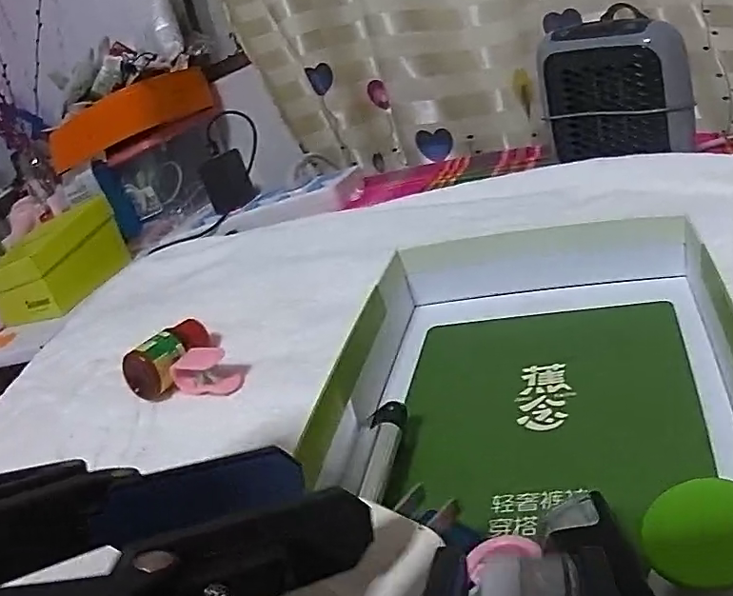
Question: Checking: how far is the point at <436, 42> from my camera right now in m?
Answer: 0.695

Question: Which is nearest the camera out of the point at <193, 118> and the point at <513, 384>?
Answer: point at <513, 384>

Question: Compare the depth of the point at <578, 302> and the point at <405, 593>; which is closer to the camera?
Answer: point at <405, 593>

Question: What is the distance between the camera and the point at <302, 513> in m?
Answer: 0.109

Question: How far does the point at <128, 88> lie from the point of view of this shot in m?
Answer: 0.794

